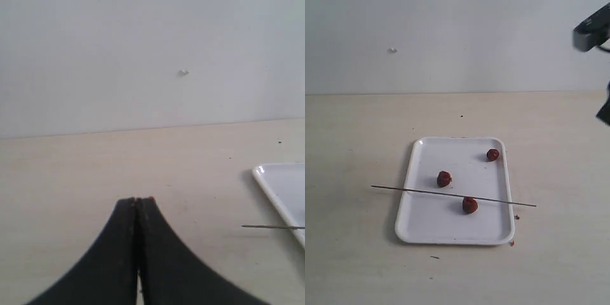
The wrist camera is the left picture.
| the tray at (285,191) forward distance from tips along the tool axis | 0.32m |
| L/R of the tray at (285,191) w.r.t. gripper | right |
